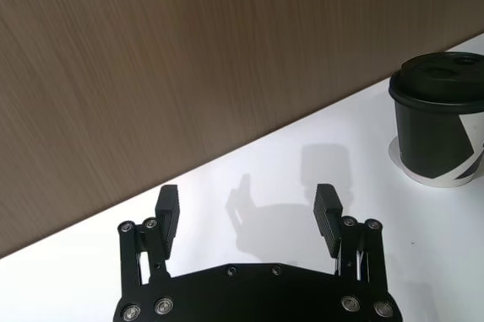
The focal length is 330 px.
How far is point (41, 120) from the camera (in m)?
0.317
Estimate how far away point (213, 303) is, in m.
0.109
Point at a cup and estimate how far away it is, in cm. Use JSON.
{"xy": [447, 126], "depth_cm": 26.0}
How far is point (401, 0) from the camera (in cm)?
46.5
